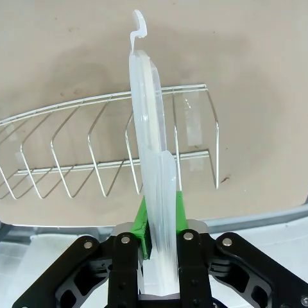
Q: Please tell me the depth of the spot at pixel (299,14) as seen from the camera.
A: 201 mm.
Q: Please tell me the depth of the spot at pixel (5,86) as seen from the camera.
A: 273 mm.
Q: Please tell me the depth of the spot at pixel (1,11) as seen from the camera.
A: 222 mm.
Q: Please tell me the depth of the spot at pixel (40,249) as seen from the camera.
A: 1594 mm.
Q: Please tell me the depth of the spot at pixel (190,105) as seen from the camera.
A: 270 mm.
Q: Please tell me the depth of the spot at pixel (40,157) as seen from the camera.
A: 322 mm.
